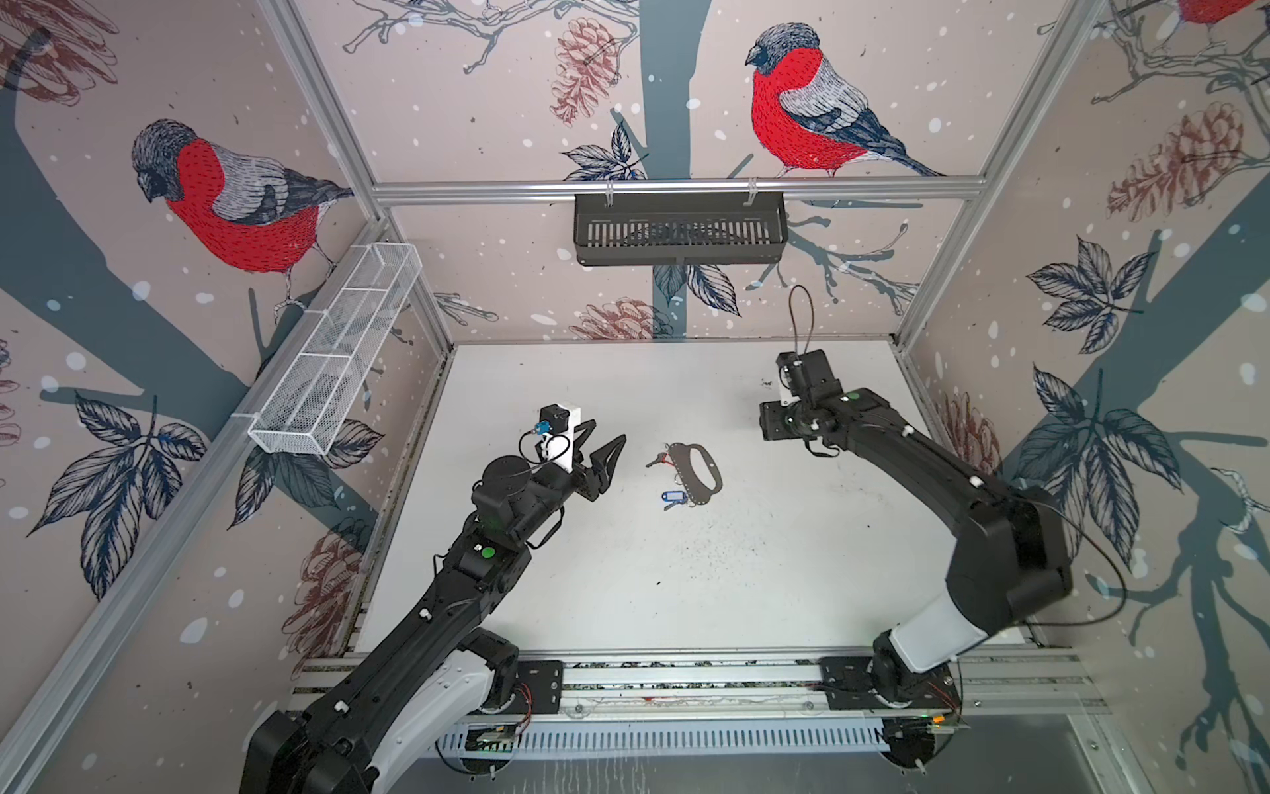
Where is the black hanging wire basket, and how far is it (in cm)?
(647, 229), 110.7 cm
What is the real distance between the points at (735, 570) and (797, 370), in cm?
39.3
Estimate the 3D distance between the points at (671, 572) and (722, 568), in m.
0.09
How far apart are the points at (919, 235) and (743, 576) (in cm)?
82.0
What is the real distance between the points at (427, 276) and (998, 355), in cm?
124.1
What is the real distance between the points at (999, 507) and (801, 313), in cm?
82.0
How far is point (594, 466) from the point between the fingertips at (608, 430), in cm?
8.4
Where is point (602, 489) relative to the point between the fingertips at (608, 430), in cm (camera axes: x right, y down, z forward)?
-0.4, 7.8, -5.5
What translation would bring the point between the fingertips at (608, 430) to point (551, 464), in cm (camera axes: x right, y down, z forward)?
-7.2, 3.9, -7.4
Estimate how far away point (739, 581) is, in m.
0.85
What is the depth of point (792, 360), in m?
0.72
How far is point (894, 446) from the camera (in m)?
0.56
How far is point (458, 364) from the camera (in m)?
1.23
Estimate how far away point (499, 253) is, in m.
1.11
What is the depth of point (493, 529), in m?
0.59
